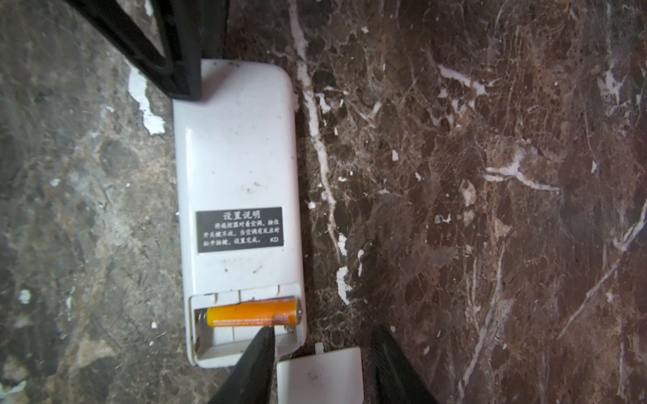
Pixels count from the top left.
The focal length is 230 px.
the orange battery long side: 48 millimetres.
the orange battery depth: 105 millimetres.
